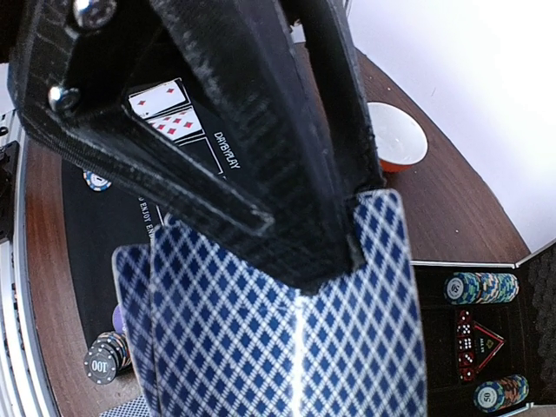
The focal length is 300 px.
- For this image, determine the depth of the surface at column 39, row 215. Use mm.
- 316 millimeters
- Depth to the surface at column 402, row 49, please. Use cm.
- 50.3 centimeters
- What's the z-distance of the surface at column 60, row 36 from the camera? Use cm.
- 3.4 centimeters
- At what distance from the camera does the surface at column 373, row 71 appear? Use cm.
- 55.0 centimeters
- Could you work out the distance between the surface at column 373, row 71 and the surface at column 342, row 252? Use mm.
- 602 millimeters
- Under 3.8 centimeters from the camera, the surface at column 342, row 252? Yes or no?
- no
